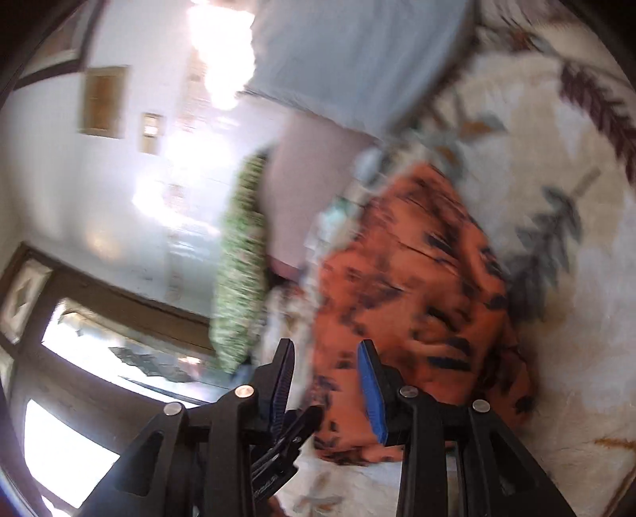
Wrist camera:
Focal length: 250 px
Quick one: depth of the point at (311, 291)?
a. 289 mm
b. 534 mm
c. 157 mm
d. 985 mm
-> b. 534 mm
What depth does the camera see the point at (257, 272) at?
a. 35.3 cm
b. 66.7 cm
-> b. 66.7 cm
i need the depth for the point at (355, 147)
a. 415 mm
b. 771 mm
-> a. 415 mm
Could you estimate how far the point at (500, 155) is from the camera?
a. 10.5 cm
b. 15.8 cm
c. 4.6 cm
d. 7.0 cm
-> b. 15.8 cm
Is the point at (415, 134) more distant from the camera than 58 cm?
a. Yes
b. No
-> b. No
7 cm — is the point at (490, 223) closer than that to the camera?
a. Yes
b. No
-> b. No
